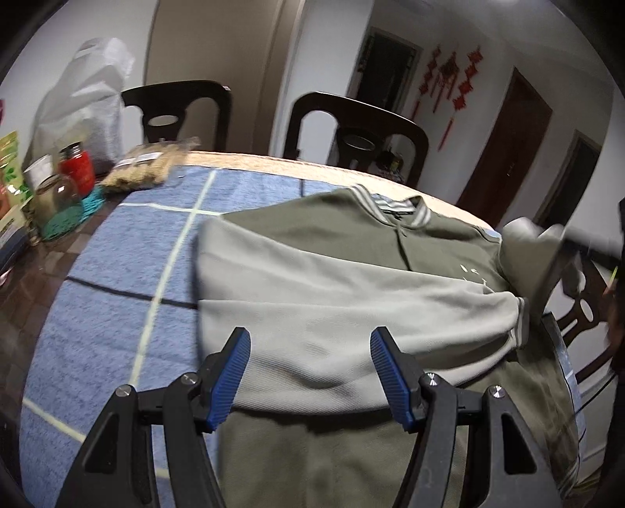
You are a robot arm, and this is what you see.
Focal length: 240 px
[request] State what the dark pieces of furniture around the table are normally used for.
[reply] They are chairs, used for sitting on.
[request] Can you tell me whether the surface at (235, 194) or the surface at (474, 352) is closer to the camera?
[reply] surface at (474, 352)
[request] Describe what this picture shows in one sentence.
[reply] A gripper with two blue-padded black fingers faces an olive-green jacket with grey sleeves laid out on a table with a blue cloth, in a room with dark chairs and red hanging decorations.
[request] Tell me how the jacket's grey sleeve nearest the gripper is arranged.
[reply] Folded across the jacket's body
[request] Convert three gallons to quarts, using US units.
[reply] Three US gallons equal 12 quarts.
